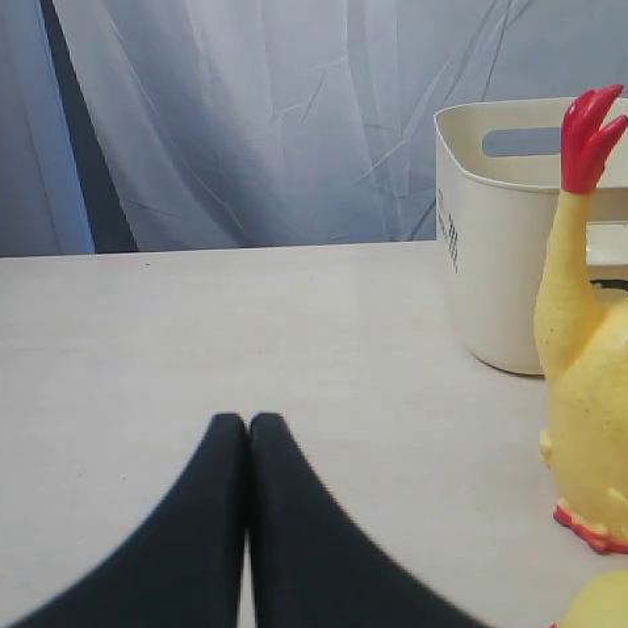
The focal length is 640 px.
Prompt: The rubber chicken at column 602, row 351 is on the left or the right of the end effector?
Response: right

Prompt: how far is the rubber chicken at column 602, row 351 in front of gripper along the direction its pointing
Measure in cm. Digits only.
Response: 16.0

